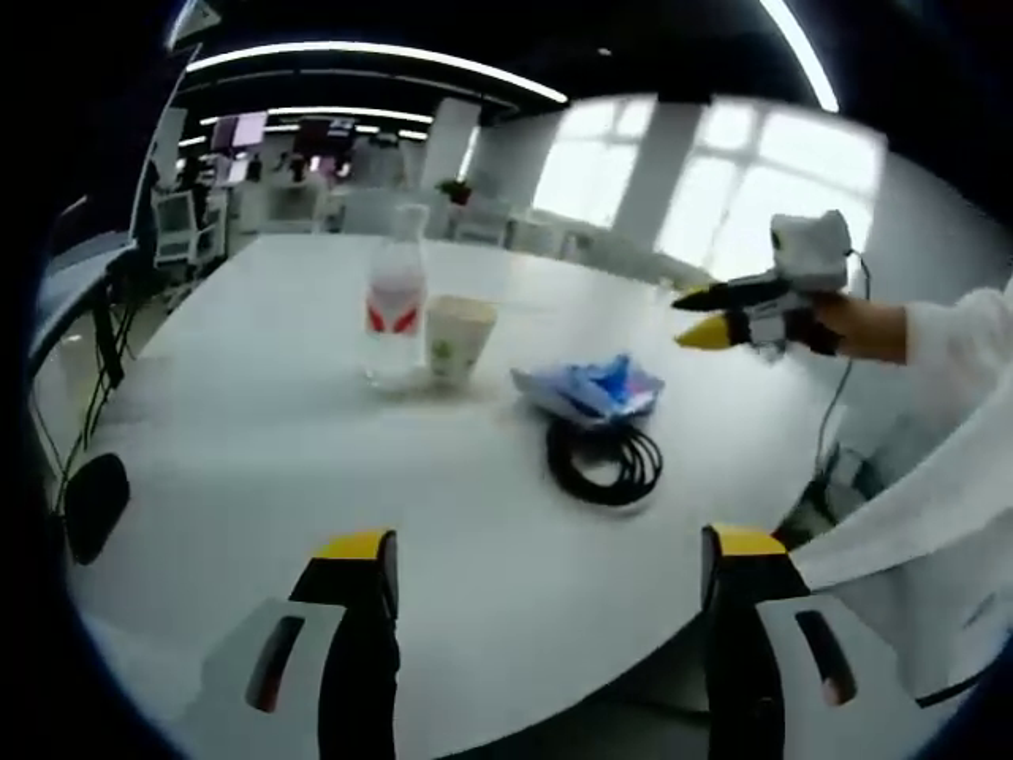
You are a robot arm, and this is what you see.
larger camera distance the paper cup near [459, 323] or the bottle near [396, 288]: paper cup
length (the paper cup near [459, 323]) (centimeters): 9.6
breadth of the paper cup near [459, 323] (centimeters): 5.9
